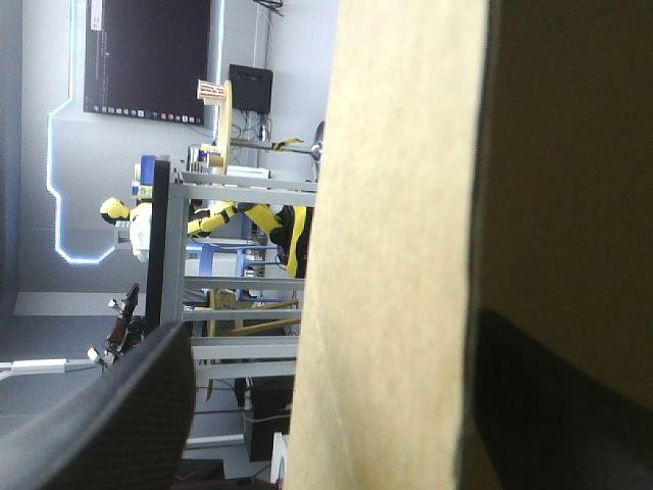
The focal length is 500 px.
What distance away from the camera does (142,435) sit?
0.298 ft

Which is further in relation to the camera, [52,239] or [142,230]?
[52,239]

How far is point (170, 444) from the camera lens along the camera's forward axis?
0.342 ft

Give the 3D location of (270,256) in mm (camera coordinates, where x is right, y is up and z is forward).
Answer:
(-490, -351, 4780)

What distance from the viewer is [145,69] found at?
6449 millimetres

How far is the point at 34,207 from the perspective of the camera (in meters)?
6.293

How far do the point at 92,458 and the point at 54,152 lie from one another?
7.069 metres

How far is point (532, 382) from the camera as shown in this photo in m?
0.086

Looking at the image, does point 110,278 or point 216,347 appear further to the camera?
point 110,278

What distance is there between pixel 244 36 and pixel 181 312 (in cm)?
570.3

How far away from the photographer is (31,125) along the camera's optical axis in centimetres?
618.3

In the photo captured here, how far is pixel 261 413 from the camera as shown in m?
3.608

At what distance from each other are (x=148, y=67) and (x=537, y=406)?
7.033m

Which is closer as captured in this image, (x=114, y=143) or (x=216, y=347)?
(x=216, y=347)

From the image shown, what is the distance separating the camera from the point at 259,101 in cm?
697.9

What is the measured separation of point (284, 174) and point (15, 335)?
11.234 ft

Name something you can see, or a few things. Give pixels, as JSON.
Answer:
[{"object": "box", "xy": [388, 256]}]

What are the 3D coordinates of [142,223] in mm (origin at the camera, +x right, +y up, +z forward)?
(-860, -16, 2418)
